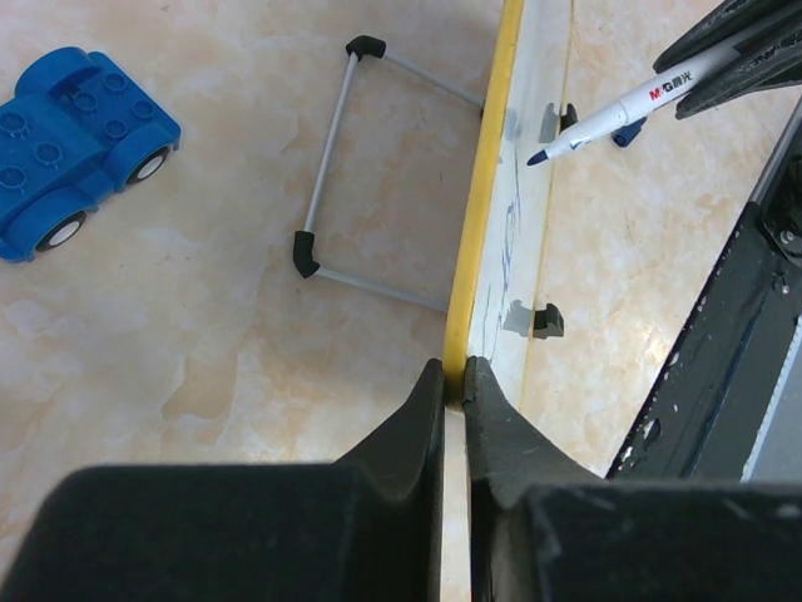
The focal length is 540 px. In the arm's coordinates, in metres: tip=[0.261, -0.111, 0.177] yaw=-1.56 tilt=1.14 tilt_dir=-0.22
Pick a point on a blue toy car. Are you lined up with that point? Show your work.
Blue toy car: at (21, 163)
Going straight down, the gripper lands at: (317, 395)
Error right in the picture ≈ -0.133 m
Error up in the picture ≈ 0.085 m
Picture right, in the arm's axes = (cos(yaw), sin(yaw)) = (cos(-1.56), sin(-1.56)) = (0.011, -1.000)
Picture up, in the arm's axes = (-sin(yaw), cos(yaw)) = (1.000, 0.011)
Move = error right × picture right + error up × picture up = -0.133 × (0.011, -1.000) + 0.085 × (1.000, 0.011) = (0.084, 0.134) m
New position = tip + move = (0.261, -0.111) + (0.084, 0.134) = (0.345, 0.023) m
Distance to move = √(0.084² + 0.134²) = 0.158 m
Lined up (within 0.02 m)? 0.158 ≥ 0.02, so no
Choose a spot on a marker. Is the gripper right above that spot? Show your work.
Marker: at (672, 84)
Going straight down, the gripper lands at: (317, 395)
Error right in the picture ≈ 0.067 m
Error up in the picture ≈ 0.095 m
Picture right, in the arm's axes = (cos(yaw), sin(yaw)) = (cos(-1.56), sin(-1.56)) = (0.011, -1.000)
Picture up, in the arm's axes = (-sin(yaw), cos(yaw)) = (1.000, 0.011)
Move = error right × picture right + error up × picture up = 0.067 × (0.011, -1.000) + 0.095 × (1.000, 0.011) = (0.096, -0.066) m
New position = tip + move = (0.261, -0.111) + (0.096, -0.066) = (0.357, -0.177) m
Distance to move = √(0.096² + (-0.066)²) = 0.116 m
Lined up (within 0.02 m)? 0.116 ≥ 0.02, so no
